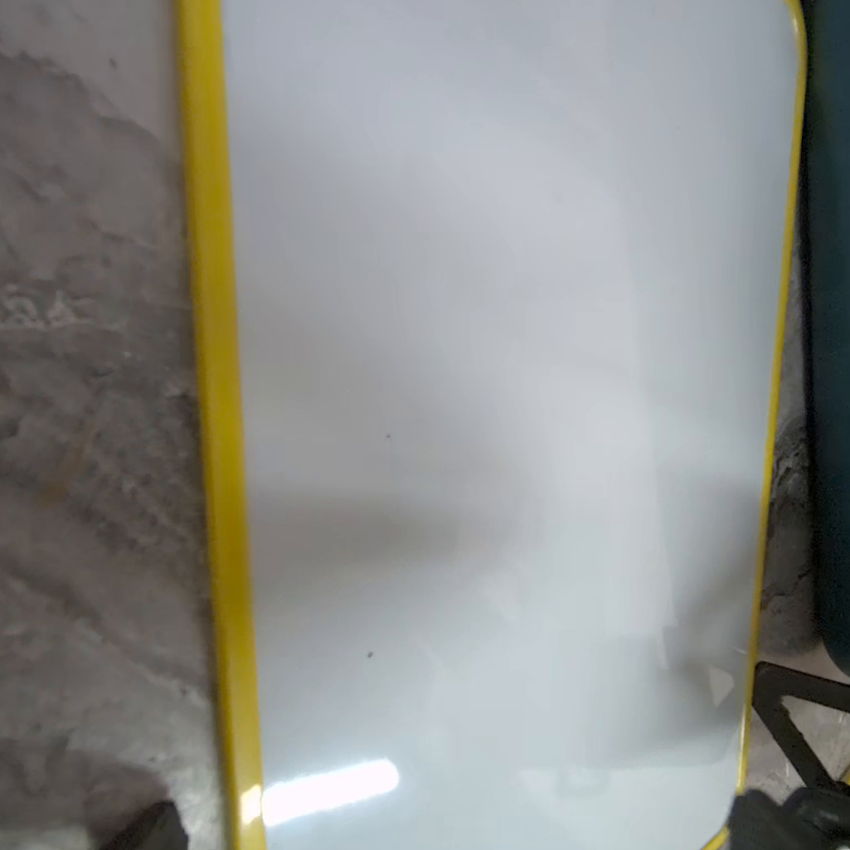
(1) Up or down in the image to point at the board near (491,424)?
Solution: up
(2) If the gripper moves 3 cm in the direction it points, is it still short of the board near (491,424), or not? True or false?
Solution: true
